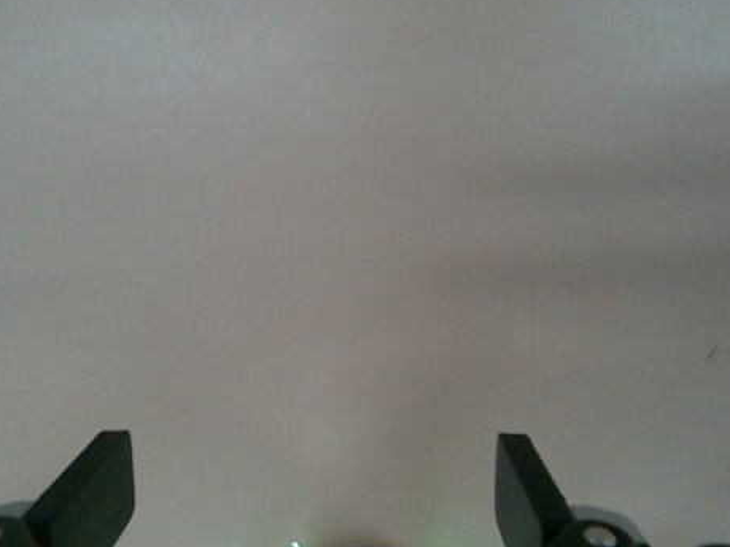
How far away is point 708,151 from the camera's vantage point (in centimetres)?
61.1

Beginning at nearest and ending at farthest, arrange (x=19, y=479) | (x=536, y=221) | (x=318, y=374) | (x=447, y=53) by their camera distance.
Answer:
(x=447, y=53)
(x=536, y=221)
(x=318, y=374)
(x=19, y=479)

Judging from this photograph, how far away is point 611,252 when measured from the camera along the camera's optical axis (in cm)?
64.2

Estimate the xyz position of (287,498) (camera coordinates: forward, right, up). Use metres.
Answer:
(0.734, -0.092, -0.263)

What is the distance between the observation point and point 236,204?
63.7cm

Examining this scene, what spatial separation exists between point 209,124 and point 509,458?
54.5 centimetres

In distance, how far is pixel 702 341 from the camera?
66.7cm

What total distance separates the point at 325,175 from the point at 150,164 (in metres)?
0.18

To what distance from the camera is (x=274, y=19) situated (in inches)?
22.98

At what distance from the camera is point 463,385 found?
689 millimetres

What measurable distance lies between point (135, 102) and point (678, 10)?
538mm

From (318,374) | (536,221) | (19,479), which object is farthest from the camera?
(19,479)

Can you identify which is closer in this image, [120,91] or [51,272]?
[120,91]

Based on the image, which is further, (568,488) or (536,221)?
(568,488)

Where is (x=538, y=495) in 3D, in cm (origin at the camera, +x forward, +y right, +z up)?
(12.3, 3.4, -4.3)

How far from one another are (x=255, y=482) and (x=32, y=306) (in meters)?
0.32

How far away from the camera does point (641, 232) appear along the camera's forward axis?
63.6 centimetres

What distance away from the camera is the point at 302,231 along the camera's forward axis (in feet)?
2.11

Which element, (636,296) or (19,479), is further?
(19,479)

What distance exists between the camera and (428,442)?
709 millimetres

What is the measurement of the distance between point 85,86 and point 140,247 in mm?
173

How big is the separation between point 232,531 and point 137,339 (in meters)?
0.26

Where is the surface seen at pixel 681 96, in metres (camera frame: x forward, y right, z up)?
(0.597, 0.310, 0.174)
